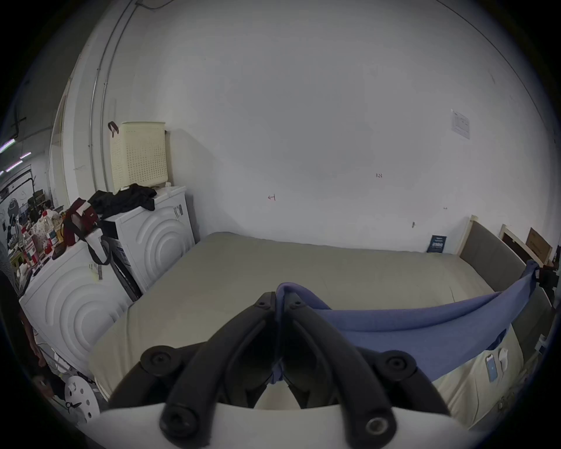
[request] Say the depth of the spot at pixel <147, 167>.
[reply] 81.9cm.
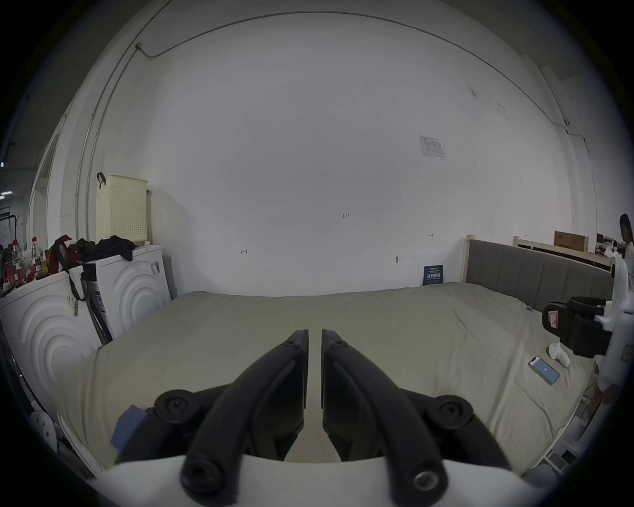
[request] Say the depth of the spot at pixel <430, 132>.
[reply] 101.4cm.
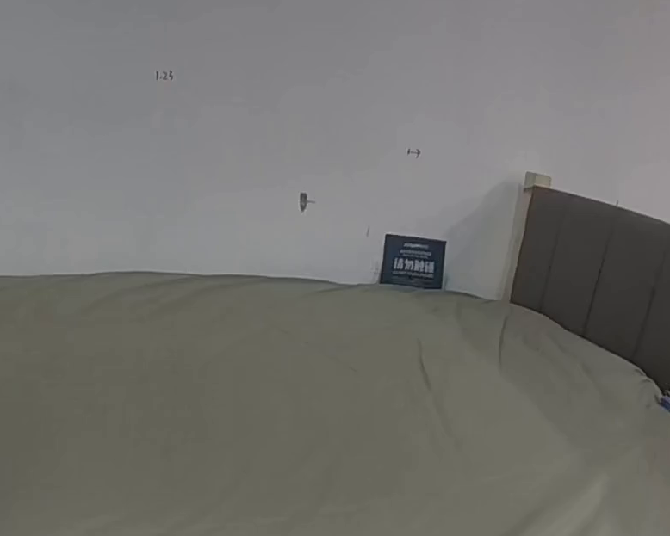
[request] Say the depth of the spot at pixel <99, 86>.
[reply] 100.2cm.
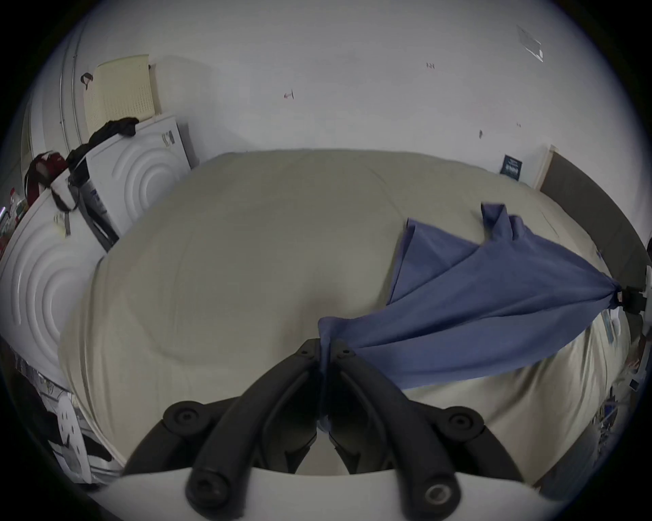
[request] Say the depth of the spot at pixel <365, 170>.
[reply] 53.7cm.
